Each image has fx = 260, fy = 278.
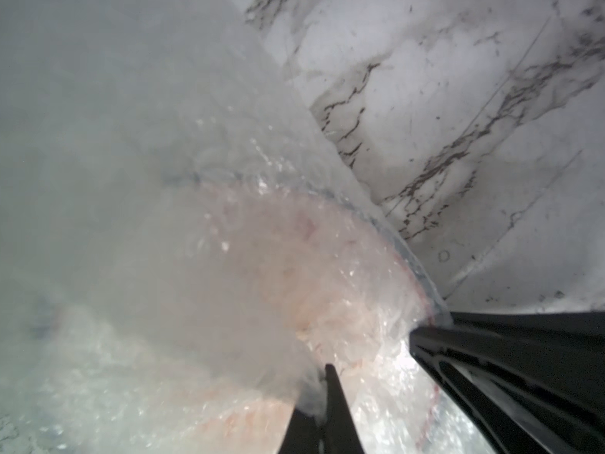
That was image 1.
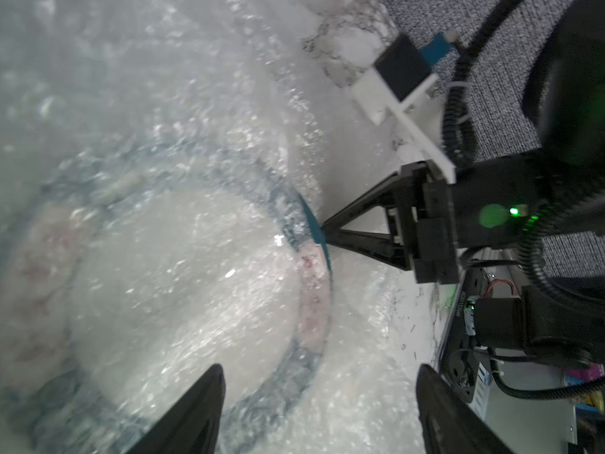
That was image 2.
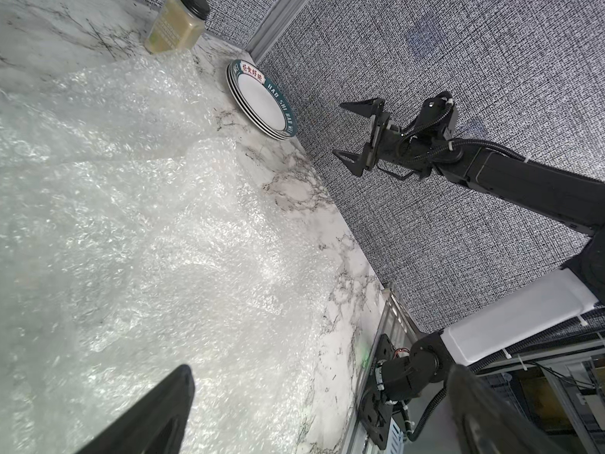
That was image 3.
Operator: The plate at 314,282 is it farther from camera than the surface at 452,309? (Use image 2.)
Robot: no
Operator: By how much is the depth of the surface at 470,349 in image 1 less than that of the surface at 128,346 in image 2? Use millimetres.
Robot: 58 millimeters
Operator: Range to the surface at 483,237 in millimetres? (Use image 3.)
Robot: around 608 millimeters
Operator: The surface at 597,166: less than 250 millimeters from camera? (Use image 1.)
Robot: yes
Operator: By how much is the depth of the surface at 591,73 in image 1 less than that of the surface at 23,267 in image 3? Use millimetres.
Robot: 102 millimeters
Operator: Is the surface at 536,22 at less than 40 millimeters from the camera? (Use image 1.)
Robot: no
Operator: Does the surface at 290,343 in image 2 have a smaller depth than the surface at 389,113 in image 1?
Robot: no
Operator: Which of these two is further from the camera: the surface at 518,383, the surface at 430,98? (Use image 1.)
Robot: the surface at 430,98
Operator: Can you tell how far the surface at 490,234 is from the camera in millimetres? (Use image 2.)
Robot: around 161 millimeters
